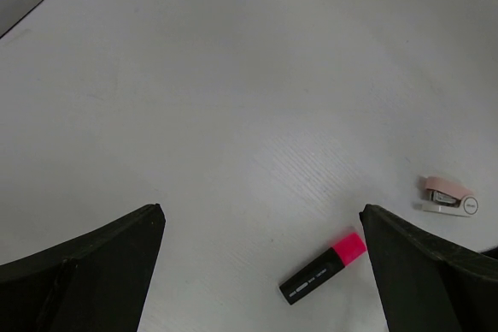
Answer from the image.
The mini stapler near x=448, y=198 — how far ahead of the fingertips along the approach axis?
14.5 cm
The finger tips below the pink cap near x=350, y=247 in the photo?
No
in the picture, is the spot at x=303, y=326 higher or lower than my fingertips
Lower
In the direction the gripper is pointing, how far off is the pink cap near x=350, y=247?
8.8 cm
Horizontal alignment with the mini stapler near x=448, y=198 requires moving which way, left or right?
Right
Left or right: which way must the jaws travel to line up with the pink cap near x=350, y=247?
Right
